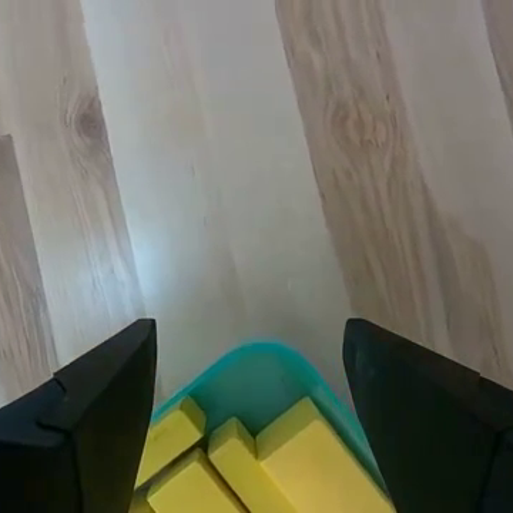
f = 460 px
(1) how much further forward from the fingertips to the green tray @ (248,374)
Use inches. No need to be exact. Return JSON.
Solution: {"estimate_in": 3}
